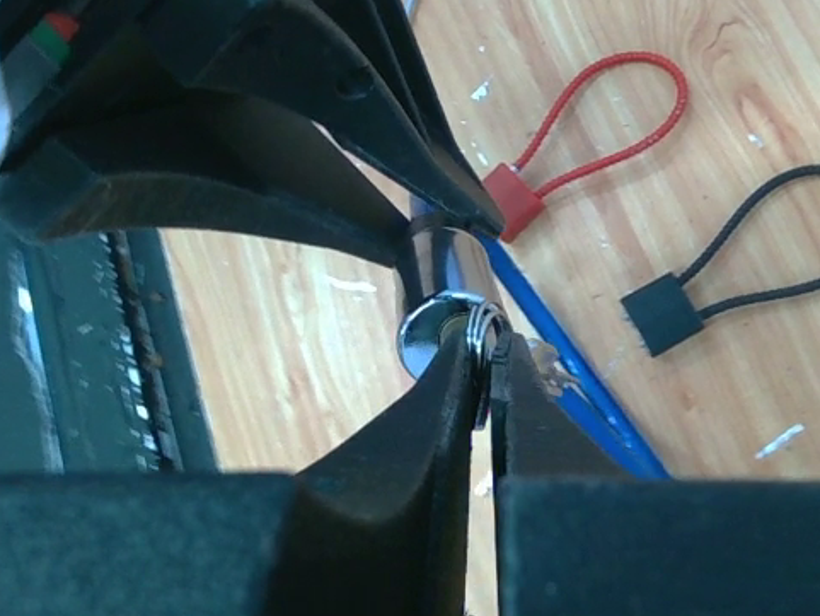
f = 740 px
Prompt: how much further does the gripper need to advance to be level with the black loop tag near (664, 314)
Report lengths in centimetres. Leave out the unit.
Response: 13.4

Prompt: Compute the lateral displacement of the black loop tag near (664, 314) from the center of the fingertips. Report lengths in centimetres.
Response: right: 7.7

